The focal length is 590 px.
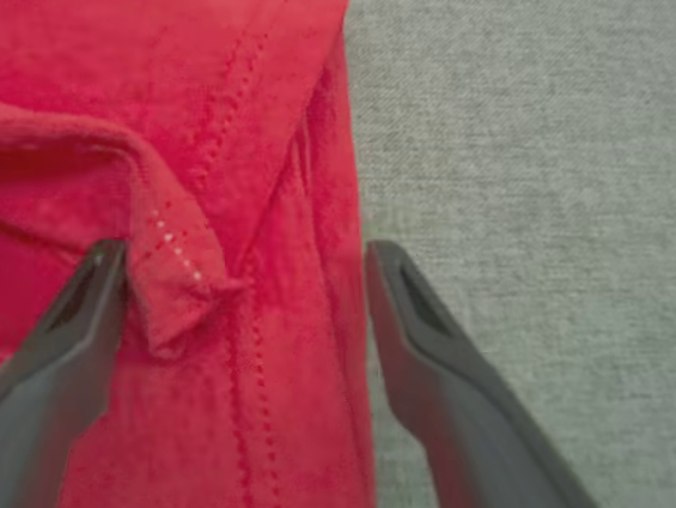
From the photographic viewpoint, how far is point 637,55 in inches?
5.87

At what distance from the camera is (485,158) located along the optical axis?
0.128 meters

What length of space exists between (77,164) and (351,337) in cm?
5.7

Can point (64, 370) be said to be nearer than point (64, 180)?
Yes

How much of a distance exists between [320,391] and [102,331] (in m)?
0.038

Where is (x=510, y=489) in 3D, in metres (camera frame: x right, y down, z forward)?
(0.018, 0.025, 0.070)

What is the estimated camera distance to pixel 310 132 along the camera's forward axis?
0.388 ft

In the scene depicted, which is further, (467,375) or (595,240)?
(595,240)

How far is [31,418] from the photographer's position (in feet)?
0.216

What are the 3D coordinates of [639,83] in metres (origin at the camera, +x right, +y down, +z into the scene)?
(0.068, -0.039, 0.145)

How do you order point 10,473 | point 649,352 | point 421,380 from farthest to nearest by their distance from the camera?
point 649,352 → point 421,380 → point 10,473

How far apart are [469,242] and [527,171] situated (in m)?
0.022

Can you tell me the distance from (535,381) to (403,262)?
0.108ft

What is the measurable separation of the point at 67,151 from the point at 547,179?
3.73 inches

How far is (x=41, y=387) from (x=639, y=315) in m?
0.105

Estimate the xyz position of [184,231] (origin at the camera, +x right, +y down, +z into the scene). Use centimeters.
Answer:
(-2.5, -0.3, 9.4)

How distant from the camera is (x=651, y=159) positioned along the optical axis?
137 millimetres

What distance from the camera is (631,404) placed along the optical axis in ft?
0.377

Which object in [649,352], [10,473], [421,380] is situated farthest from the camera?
[649,352]

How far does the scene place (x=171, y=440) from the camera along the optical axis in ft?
0.309

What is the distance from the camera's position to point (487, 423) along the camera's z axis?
0.250 ft

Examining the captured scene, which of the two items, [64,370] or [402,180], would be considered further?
[402,180]

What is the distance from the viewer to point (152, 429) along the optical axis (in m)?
0.094
